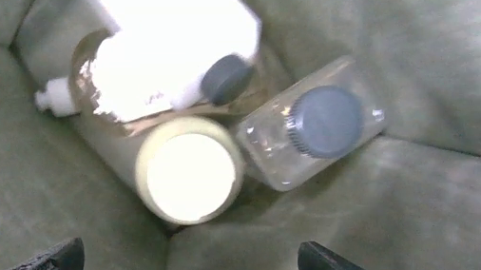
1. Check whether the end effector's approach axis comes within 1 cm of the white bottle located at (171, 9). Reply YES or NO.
NO
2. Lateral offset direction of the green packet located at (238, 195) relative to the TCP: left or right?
not in the image
